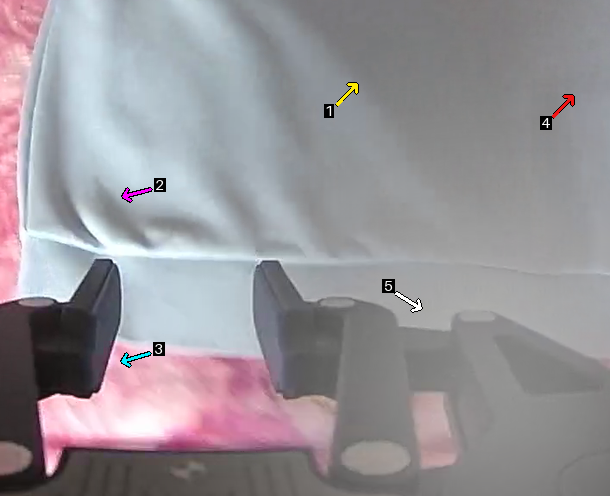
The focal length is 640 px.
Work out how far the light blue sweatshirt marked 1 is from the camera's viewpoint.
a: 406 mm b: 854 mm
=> a
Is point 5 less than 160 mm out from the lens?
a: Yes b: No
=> b
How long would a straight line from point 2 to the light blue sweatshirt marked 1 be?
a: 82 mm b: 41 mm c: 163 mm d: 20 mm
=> c
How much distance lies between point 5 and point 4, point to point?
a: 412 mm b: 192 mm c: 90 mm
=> b
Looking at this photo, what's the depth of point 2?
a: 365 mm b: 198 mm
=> a
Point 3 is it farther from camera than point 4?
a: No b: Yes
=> a
